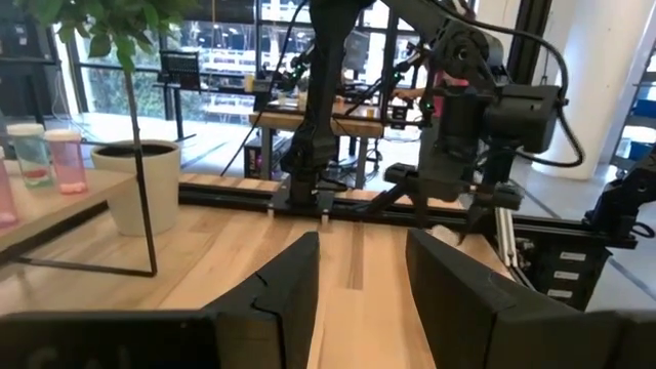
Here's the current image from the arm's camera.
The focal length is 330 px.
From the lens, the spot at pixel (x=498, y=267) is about 540 mm away.
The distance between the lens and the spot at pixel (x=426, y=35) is 425 mm.
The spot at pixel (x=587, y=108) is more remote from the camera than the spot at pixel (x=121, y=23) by 3163 mm.
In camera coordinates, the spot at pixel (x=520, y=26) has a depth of 553 mm.
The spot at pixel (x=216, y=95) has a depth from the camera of 4173 mm.
